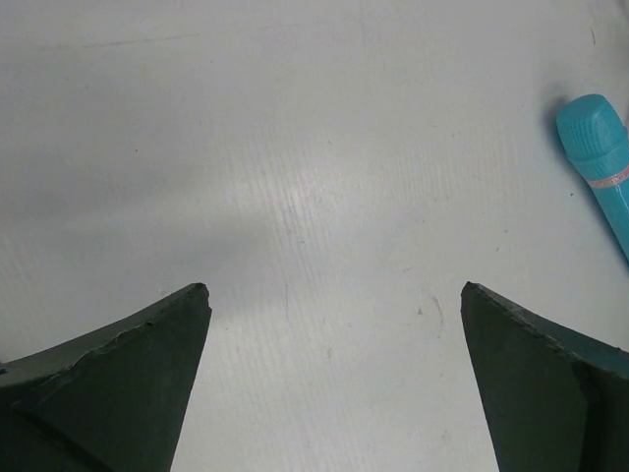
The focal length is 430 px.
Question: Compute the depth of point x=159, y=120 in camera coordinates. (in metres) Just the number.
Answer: 0.247

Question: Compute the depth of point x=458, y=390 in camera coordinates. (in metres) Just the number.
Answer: 0.347

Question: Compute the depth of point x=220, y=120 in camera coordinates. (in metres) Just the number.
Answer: 0.258

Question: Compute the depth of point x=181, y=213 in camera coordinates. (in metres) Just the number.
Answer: 0.257

